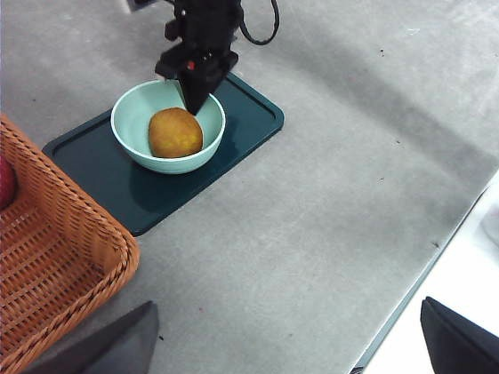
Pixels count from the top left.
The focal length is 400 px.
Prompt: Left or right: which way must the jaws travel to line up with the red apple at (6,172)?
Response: It's left for the red apple at (6,172).

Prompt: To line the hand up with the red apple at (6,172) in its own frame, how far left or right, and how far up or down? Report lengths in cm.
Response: It's 27.2 cm left and 2.7 cm down in the gripper's frame.

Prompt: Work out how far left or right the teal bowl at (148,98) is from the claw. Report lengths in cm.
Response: 16.7 cm left or so.

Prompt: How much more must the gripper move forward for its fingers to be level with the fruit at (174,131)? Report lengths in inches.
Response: Approx. 13.8 in.

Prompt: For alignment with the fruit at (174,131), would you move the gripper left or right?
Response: left

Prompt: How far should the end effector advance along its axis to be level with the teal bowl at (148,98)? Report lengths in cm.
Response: That'd be 38.6 cm.

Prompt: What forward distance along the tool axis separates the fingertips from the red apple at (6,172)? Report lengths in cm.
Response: Roughly 27.0 cm.

